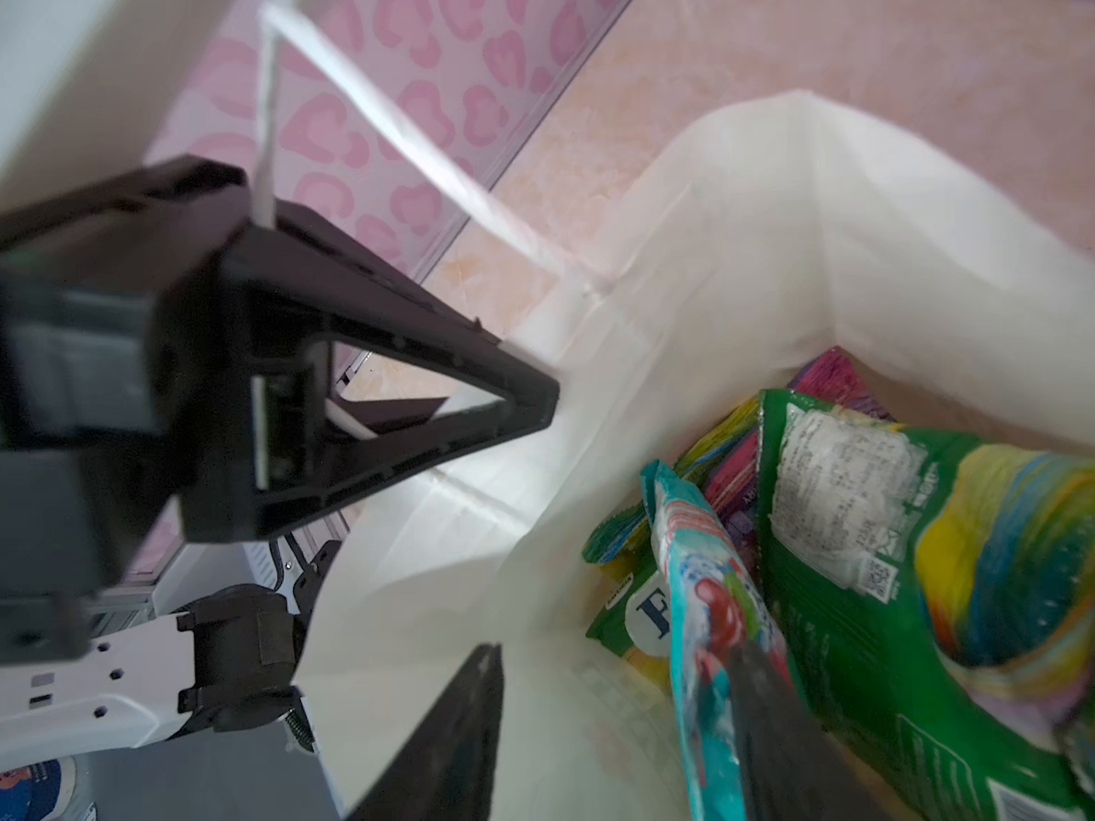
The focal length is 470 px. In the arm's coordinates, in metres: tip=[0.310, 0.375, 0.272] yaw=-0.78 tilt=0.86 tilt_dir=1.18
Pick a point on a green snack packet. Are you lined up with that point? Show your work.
Green snack packet: at (973, 569)
Spot straight below the gripper: (767, 593)
Error right in the picture ≈ 0.077 m
Error up in the picture ≈ 0.017 m
Picture right, in the arm's axes = (cos(yaw), sin(yaw)) = (cos(-0.78), sin(-0.78)) = (0.711, -0.703)
Picture up, in the arm's axes = (-sin(yaw), cos(yaw)) = (0.703, 0.711)
Move = error right × picture right + error up × picture up = 0.077 × (0.711, -0.703) + 0.017 × (0.703, 0.711) = (0.067, -0.042) m
Target = tip + move = (0.310, 0.375) + (0.067, -0.042) = (0.377, 0.333) m
Length of the move = √(0.067² + (-0.042)²) = 0.079 m
Lined up (within 0.02 m)? 0.079 ≥ 0.02, so no
